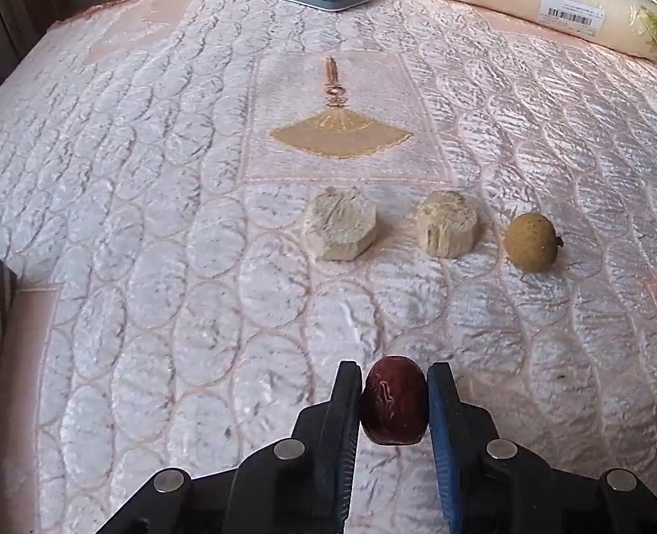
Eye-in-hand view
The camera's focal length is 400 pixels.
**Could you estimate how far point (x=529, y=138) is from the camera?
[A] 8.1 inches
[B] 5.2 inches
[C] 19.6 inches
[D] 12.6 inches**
[A]

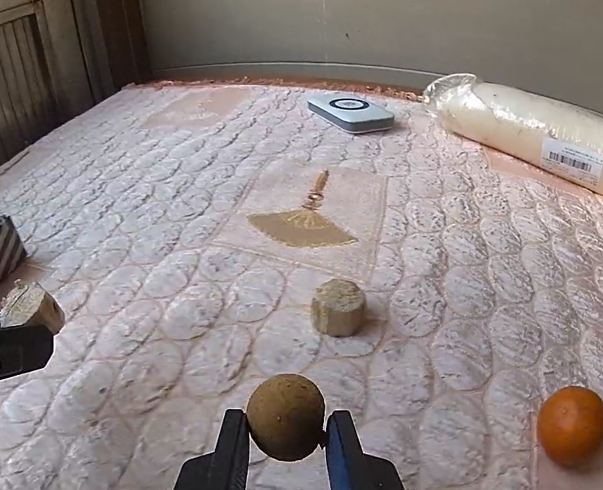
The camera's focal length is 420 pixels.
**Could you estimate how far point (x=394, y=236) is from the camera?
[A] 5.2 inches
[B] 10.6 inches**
[B]

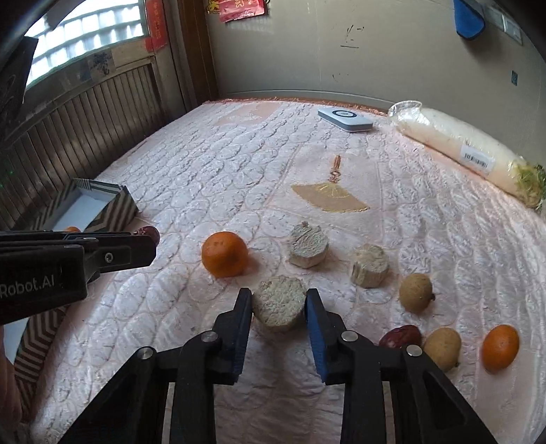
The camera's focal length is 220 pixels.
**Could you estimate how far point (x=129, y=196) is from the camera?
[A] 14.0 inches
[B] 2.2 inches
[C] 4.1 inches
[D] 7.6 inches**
[D]

